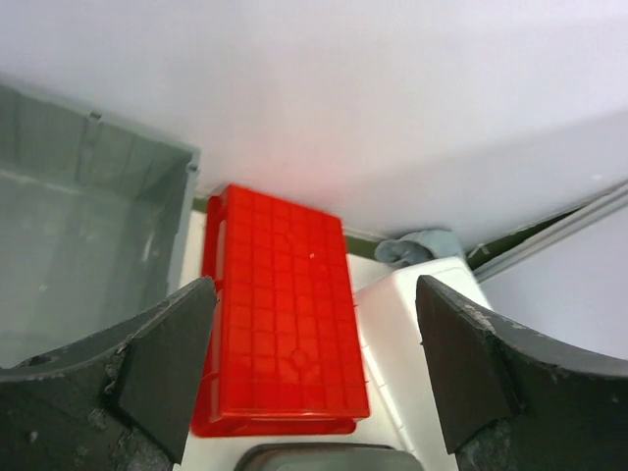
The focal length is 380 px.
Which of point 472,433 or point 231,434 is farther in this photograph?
point 231,434

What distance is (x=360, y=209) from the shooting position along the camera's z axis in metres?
0.848

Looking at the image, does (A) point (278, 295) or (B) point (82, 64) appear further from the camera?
(A) point (278, 295)

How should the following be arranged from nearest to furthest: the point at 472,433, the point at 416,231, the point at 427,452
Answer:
the point at 472,433 → the point at 427,452 → the point at 416,231

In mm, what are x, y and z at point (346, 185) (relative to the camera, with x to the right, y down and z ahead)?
(53, -97, 766)

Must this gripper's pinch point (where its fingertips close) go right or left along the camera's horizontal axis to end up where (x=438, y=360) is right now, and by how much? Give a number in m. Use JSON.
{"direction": "right", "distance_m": 0.040}

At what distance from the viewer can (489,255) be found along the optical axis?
1.016 meters

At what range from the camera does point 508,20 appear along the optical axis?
47.7cm

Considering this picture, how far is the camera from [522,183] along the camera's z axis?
789 millimetres

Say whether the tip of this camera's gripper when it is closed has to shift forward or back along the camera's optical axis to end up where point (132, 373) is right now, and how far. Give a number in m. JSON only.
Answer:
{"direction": "back", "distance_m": 0.066}

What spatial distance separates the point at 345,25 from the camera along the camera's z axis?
1.570ft

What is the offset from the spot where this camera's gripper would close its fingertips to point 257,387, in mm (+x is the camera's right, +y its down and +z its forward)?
(-86, 197, 391)

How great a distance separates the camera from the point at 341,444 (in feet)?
2.104

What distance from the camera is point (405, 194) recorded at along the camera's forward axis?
80.7 centimetres

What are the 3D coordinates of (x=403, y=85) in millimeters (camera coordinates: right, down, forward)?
(123, -219, 562)

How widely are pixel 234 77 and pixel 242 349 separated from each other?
389 millimetres

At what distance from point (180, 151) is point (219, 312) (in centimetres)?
24.7

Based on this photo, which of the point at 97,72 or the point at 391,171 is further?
the point at 391,171

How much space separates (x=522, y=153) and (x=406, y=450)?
1.944ft

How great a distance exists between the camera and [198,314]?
12.7 cm

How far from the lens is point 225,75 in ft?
1.740

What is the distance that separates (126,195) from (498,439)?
675 mm

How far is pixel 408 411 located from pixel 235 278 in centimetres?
41.7

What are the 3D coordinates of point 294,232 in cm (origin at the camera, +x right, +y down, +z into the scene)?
(-4.9, -0.5, 73.9)

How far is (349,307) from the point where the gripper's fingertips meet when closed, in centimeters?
58.1

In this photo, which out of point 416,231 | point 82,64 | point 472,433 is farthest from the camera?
point 416,231

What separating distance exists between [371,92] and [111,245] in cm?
46.6
